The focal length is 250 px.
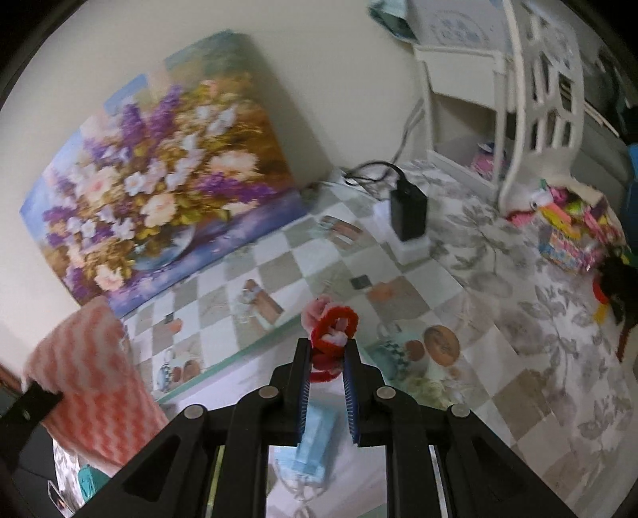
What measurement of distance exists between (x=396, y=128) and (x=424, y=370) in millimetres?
495

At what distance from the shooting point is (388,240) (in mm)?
354

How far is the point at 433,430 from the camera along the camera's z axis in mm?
62

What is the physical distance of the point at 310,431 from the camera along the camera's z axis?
20.9 cm

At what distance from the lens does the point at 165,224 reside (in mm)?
369

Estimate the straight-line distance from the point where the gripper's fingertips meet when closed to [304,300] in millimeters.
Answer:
203

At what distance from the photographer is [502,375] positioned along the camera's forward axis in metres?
0.21

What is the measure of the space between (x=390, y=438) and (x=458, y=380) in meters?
0.21

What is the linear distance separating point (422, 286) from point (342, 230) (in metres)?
0.16

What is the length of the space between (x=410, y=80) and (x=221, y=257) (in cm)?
56.0

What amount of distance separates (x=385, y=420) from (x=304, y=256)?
1.057 feet

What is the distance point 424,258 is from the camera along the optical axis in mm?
327

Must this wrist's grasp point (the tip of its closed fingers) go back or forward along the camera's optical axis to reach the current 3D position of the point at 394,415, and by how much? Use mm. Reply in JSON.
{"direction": "back", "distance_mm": 62}

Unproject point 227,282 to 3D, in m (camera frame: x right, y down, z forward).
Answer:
(-0.162, 0.002, 0.391)

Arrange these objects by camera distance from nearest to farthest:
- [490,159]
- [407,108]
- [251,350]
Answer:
[251,350] → [407,108] → [490,159]

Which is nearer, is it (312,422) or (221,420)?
(221,420)

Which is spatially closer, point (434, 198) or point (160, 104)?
point (160, 104)

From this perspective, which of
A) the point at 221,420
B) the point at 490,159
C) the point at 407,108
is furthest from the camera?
the point at 490,159

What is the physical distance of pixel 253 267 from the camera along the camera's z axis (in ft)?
1.29

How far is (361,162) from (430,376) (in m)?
0.46

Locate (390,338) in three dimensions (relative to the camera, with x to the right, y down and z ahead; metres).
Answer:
(0.078, 0.067, 0.274)

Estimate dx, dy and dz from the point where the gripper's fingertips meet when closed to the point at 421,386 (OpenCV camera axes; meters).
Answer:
(0.104, 0.077, 0.101)

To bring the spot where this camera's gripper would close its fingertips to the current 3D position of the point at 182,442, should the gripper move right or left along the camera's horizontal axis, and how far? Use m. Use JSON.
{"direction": "left", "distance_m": 0.042}

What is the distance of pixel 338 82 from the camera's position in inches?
14.29

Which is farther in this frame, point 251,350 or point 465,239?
point 465,239

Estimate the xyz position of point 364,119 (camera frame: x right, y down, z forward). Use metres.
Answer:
(0.087, -0.340, 0.431)

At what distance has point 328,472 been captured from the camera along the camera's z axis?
194 millimetres
